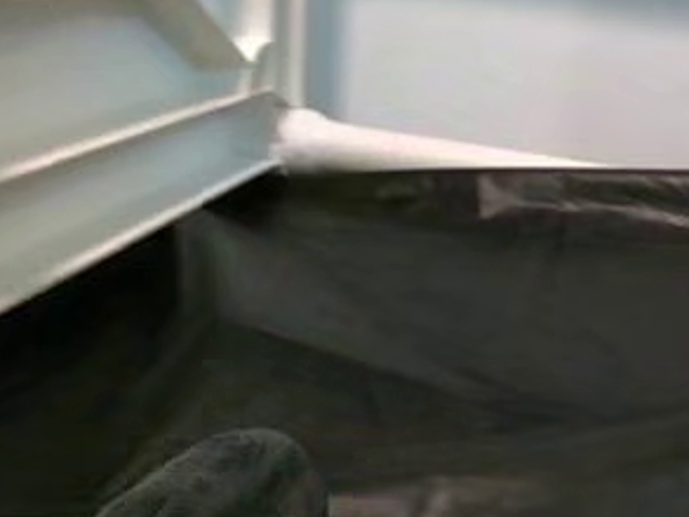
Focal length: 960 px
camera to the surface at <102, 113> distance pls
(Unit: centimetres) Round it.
about 46 centimetres

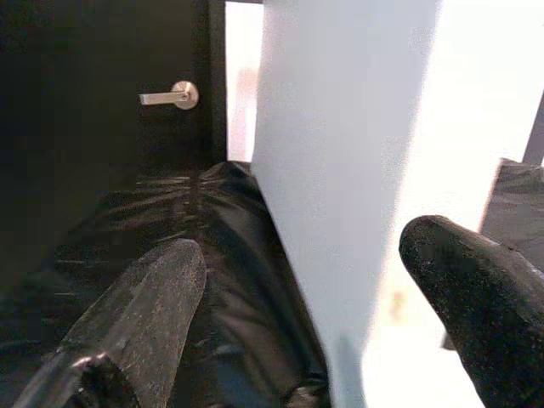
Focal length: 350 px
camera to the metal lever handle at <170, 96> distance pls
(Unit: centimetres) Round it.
about 79 centimetres

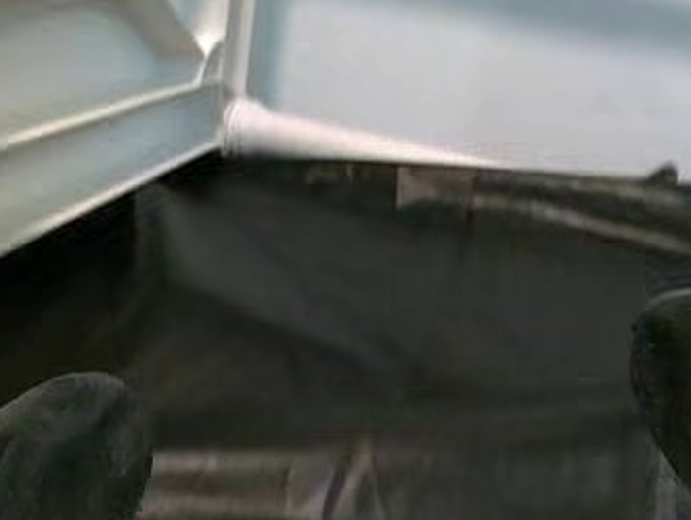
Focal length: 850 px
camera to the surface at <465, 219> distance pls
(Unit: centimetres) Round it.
about 56 centimetres

